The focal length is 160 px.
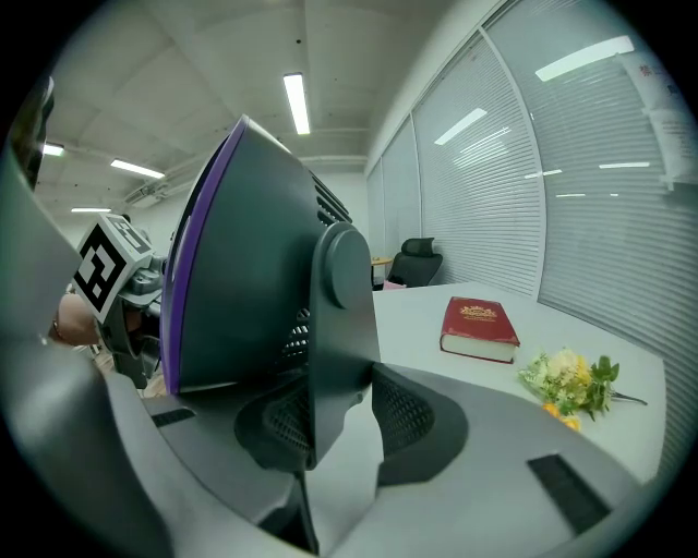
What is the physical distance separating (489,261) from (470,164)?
627mm

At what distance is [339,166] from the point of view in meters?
3.312

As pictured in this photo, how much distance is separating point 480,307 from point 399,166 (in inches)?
79.02

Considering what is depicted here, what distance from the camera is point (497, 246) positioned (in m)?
0.721

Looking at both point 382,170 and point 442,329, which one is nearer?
point 442,329

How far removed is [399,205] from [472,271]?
1351 millimetres

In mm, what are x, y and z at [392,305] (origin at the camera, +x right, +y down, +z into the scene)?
(157, 87, 638)

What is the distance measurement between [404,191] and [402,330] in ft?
6.018

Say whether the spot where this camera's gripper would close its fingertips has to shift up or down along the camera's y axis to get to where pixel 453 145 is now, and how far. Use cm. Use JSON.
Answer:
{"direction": "up", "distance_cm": 104.1}

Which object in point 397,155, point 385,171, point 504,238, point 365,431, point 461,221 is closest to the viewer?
point 365,431

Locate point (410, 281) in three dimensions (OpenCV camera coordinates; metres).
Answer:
(0.479, -0.017, 1.315)

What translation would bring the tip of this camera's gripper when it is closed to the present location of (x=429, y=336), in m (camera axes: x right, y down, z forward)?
(0.213, 0.088, 0.304)

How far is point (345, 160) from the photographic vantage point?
9.794 feet

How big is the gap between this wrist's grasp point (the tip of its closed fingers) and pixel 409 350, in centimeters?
31.0

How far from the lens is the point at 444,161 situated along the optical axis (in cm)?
100.4

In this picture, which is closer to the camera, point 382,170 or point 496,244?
point 496,244

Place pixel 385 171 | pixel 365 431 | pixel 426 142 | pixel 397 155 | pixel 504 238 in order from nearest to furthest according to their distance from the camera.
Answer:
pixel 365 431
pixel 504 238
pixel 426 142
pixel 397 155
pixel 385 171

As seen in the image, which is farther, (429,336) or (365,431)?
(429,336)

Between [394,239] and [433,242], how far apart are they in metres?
0.935

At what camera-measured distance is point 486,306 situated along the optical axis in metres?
0.435

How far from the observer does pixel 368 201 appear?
3.396m

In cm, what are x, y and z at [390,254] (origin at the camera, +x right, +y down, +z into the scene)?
(57.4, -43.3, 239.2)

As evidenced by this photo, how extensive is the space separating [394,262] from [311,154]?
10.709 feet

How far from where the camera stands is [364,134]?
2.876 metres

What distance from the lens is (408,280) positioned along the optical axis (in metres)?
1.335

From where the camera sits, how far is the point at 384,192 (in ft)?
7.824
